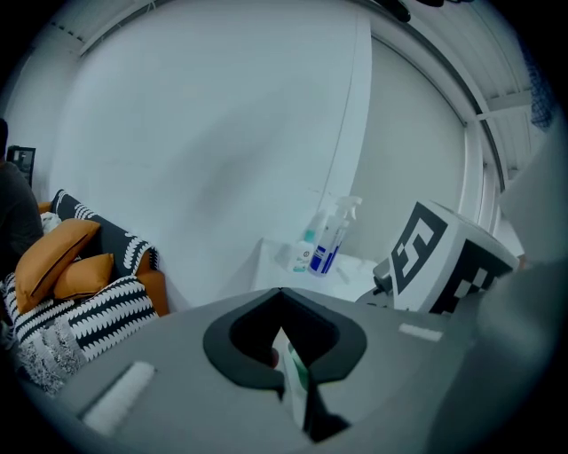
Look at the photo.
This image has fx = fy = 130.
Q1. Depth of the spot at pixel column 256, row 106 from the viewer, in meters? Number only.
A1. 0.353

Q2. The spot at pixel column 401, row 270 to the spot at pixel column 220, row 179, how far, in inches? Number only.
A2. 18.2

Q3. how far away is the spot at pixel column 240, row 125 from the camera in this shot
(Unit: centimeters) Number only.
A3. 36.4

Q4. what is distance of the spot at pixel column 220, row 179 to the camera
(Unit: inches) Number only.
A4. 15.6

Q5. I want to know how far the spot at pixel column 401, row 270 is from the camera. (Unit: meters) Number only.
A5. 0.073

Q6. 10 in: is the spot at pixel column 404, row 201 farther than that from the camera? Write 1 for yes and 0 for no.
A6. 1

